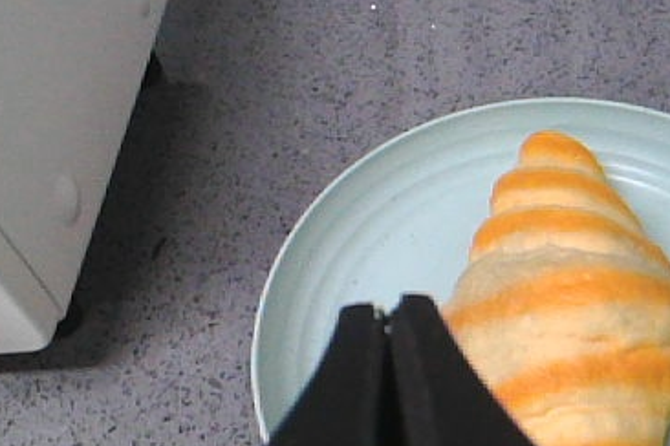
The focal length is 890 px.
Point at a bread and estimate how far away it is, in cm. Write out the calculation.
Location: (573, 317)
Opposite edges: (491, 202), (663, 441)
Size in pixels = √((663 - 491)² + (441 - 202)²) = 294 px
True size ≈ 9.9 cm
Depth = focal length · true size / size in pixels = 890 · 9.9 / 294 = 30.0 cm
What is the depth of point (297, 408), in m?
0.09
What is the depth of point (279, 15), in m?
0.49
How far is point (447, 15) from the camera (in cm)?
46.6
